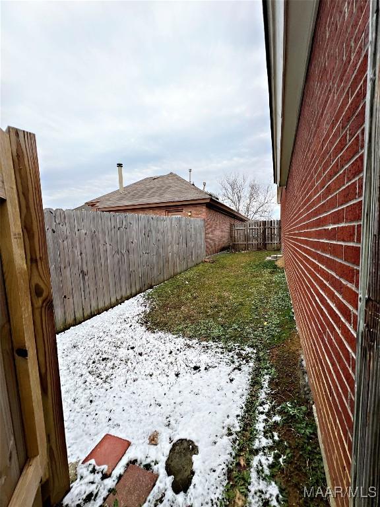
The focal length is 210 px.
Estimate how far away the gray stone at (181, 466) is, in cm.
142.3
